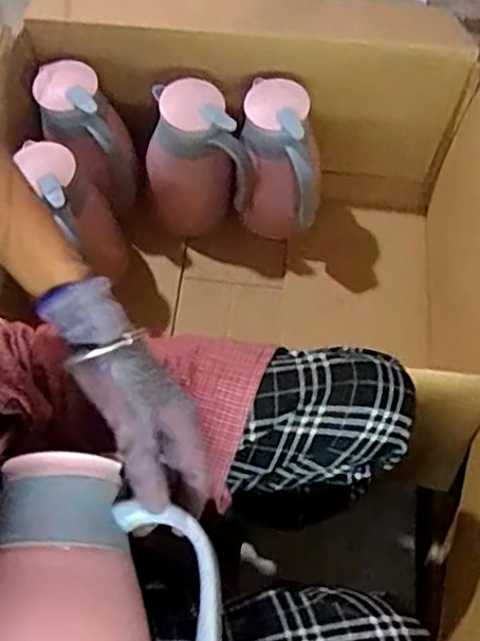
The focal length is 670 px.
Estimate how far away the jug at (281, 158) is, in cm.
100.1
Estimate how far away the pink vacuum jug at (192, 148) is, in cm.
98.8
